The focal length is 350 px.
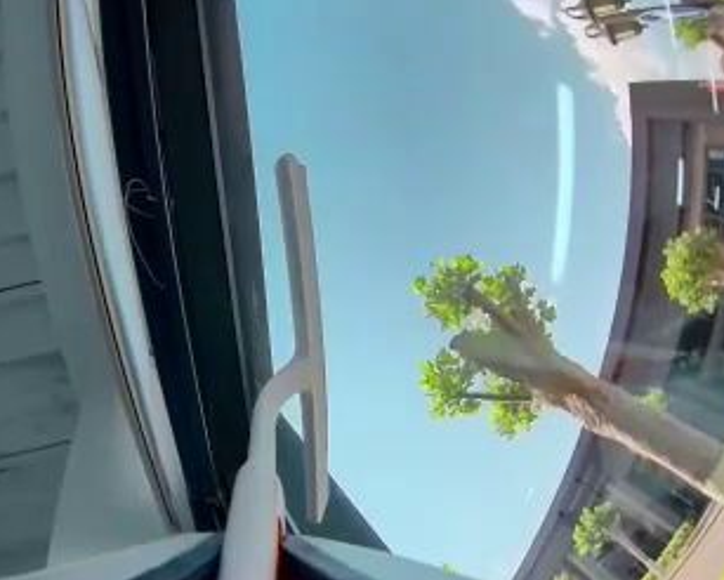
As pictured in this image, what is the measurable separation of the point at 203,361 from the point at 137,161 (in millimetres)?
218

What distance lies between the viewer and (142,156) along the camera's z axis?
0.962ft

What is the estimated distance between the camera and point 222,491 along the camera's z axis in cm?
38.4

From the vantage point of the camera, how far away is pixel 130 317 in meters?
0.315

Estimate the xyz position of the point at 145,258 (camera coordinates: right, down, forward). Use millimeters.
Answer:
(-211, -39, 317)

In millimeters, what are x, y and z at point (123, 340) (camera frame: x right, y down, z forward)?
(-235, 44, 303)

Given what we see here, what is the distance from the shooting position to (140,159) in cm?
29.4

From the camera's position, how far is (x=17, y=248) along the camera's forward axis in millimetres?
900

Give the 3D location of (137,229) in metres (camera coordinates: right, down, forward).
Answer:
(-0.214, -0.068, 0.310)

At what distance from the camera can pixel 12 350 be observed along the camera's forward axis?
0.912 m

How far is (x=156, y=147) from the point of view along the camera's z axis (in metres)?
0.287

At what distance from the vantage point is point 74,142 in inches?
9.69

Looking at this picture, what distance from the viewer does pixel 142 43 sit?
0.869ft

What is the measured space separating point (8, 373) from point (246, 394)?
4.157 ft
